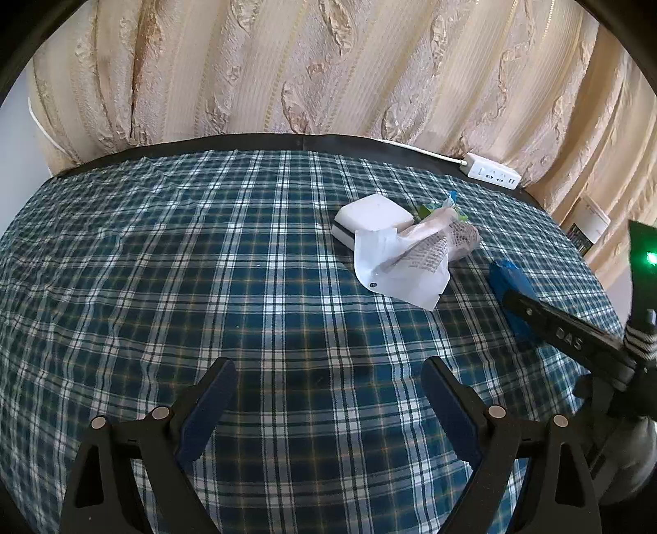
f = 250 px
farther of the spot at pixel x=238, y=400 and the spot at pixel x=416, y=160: spot at pixel x=416, y=160
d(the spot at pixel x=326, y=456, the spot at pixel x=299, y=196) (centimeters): 22.9
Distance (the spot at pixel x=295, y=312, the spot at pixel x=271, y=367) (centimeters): 4.1
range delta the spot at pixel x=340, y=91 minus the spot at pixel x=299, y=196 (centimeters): 5.9
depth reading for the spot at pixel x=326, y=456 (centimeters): 11.0
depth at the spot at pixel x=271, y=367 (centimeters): 13.7
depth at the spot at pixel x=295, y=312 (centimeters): 16.3
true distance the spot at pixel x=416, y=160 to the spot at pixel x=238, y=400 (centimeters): 43.1
